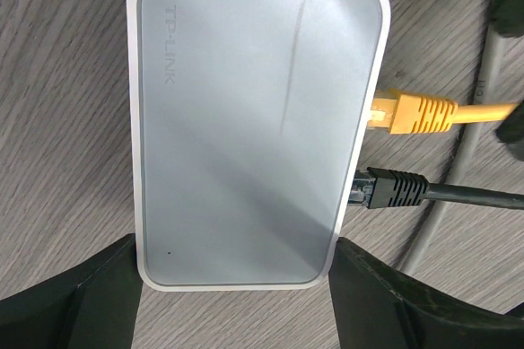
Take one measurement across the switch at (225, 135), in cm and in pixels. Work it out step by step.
Real size ≈ 6.9 cm
Opposite edges: (131, 135), (363, 135)
Size in pixels = 363 − 131 = 232 px
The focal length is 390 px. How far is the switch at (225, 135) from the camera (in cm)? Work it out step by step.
Distance from the camera = focal length × real size / size in pixels = 390 × 6.9 / 232 = 11.6 cm
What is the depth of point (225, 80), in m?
0.10
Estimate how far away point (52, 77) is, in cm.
13.1
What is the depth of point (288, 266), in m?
0.14
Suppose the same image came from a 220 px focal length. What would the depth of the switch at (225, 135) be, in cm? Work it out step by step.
Distance from the camera = focal length × real size / size in pixels = 220 × 6.9 / 232 = 6.5 cm
